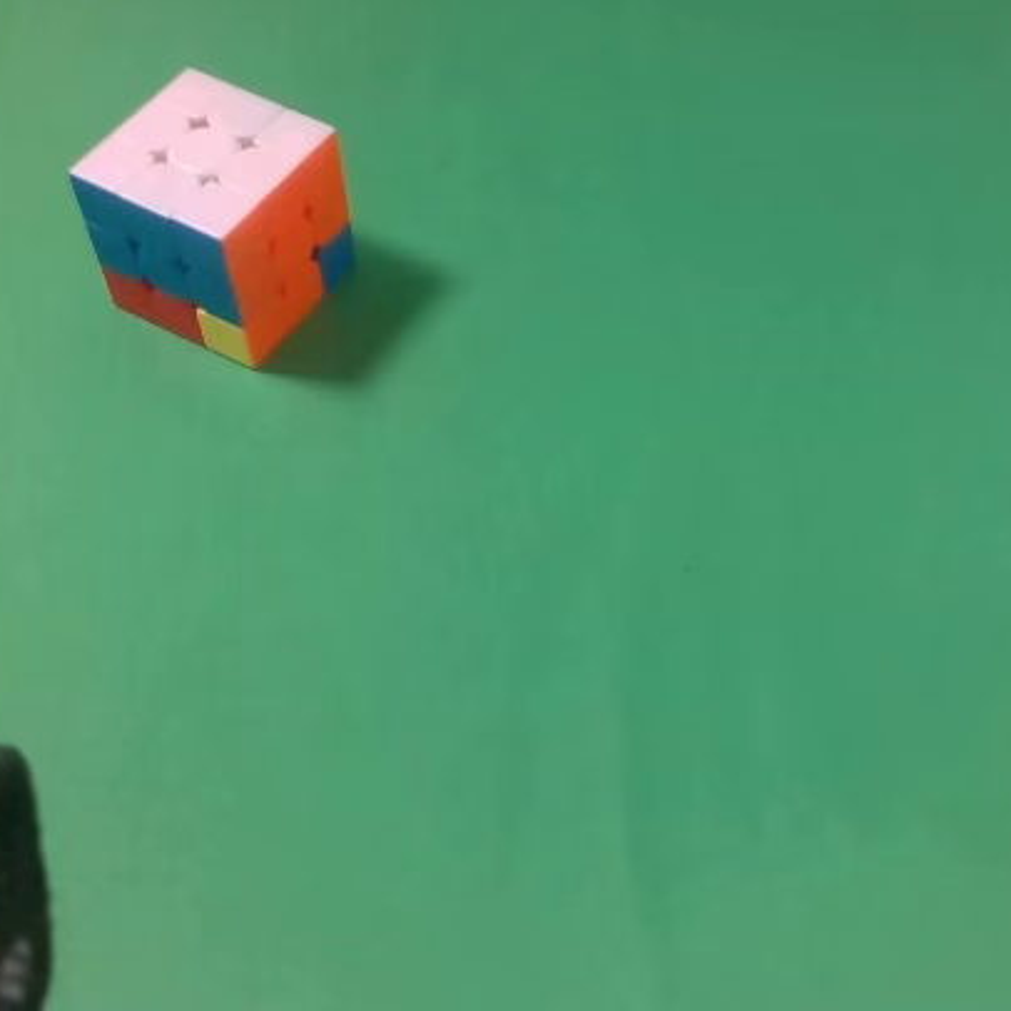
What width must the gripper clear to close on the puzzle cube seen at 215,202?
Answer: 8.7 centimetres
